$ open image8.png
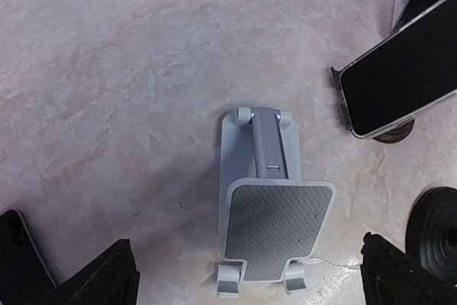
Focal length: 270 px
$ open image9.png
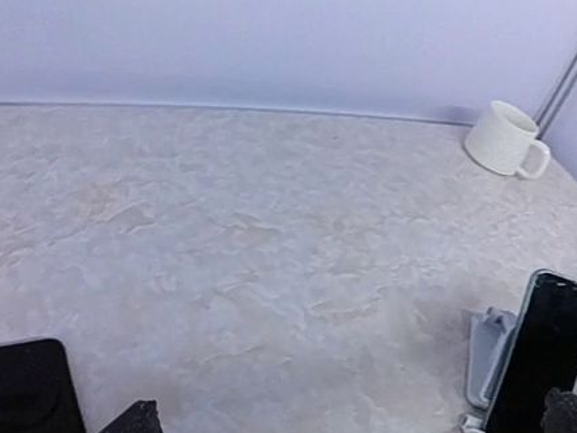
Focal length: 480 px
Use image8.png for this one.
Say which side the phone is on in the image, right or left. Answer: right
